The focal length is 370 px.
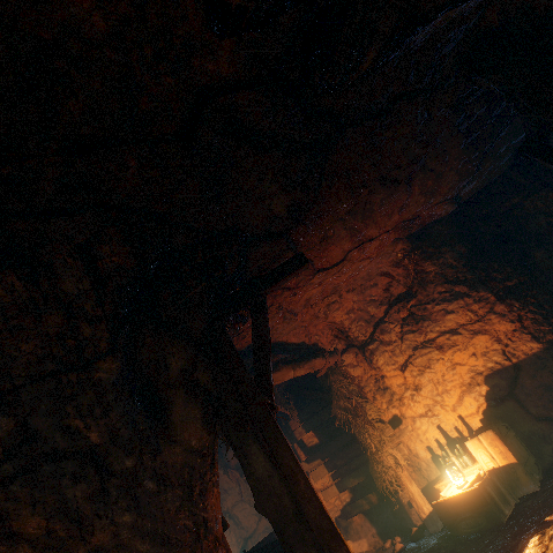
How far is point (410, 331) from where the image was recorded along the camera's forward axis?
7558mm

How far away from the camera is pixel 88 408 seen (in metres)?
3.24

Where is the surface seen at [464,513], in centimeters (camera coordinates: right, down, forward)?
(306, 384, 568)

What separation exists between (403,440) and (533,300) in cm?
392

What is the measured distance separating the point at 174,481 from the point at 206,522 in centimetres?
49

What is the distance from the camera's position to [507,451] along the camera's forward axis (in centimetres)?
581

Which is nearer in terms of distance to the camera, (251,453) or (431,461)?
(251,453)

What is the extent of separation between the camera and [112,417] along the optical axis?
3.27m

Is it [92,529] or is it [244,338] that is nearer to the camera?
[92,529]

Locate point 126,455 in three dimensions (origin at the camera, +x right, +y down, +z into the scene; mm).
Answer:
(-1282, 1550, 3237)

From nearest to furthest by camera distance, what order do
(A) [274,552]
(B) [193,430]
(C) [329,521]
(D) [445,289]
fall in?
(C) [329,521]
(B) [193,430]
(A) [274,552]
(D) [445,289]

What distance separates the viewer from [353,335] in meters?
7.79

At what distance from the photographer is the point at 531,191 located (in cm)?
641

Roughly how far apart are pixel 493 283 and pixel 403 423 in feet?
11.5

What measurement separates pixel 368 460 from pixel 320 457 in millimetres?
1559

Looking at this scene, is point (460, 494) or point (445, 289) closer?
point (460, 494)

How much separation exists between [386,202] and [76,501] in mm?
4737

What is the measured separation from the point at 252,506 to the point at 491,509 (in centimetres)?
739

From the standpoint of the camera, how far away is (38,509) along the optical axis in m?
2.76

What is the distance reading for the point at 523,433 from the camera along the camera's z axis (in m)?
6.32

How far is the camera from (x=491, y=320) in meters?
6.55

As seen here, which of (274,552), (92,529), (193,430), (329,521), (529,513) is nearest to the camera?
(92,529)

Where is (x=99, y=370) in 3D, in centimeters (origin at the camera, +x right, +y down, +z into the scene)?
(-151, 81, 327)
